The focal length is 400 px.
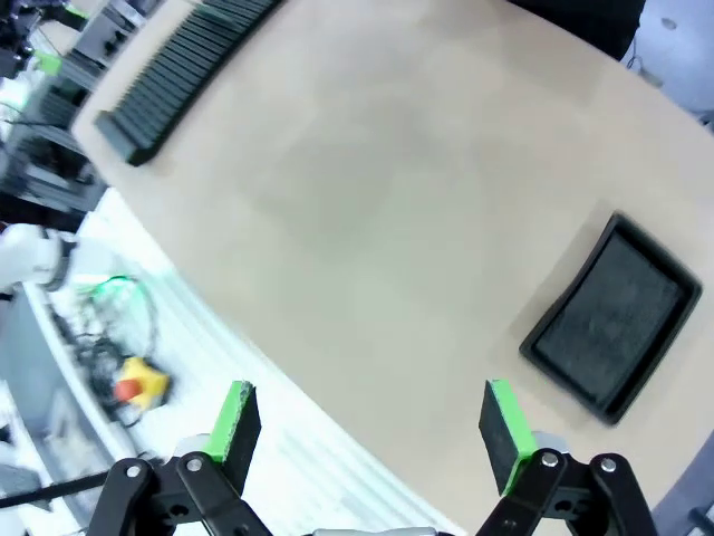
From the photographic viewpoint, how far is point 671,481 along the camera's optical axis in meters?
0.319

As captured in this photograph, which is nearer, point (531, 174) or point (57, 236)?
point (531, 174)

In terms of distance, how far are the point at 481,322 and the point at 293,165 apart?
0.991 ft

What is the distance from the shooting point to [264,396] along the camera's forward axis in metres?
0.642

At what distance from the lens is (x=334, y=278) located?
0.470 m

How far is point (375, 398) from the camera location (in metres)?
0.440

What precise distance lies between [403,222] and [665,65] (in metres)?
1.541

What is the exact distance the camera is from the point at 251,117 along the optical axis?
1.749ft

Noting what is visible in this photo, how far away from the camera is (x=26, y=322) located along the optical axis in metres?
0.787

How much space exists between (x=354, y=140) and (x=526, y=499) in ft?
1.517

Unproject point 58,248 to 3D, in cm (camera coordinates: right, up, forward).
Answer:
(-59.4, 5.6, 63.6)

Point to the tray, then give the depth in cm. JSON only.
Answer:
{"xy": [614, 318], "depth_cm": 36.2}

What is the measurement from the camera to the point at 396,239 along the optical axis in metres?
0.453

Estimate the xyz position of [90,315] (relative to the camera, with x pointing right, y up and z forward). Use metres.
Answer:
(-0.583, -0.084, 0.735)

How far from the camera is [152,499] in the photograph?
0.261 ft

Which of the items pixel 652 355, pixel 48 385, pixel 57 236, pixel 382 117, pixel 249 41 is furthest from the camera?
pixel 48 385

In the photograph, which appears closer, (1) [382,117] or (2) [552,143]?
(2) [552,143]

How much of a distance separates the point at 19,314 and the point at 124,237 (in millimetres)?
443
